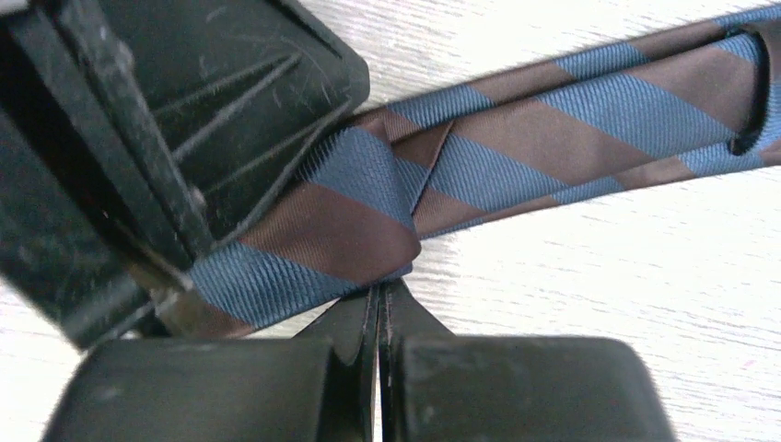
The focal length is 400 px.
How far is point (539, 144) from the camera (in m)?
0.136
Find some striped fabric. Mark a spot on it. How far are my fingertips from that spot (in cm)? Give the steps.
Where the fingertips would meet: at (377, 274), depth ≈ 14.9 cm
Striped fabric: at (622, 117), depth ≈ 13.4 cm
Ahead = object depth − fingertip depth = 13.4 − 14.9 = -1.5 cm
Right of the fingertips ≈ 8.3 cm
Down from the fingertips ≈ -5.5 cm
Straight-line distance = √(ahead² + right² + down²) = √((-1.5)² + 8.3² + (-5.5)²) = 10.1 cm
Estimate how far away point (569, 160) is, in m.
0.137
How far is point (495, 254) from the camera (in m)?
0.156
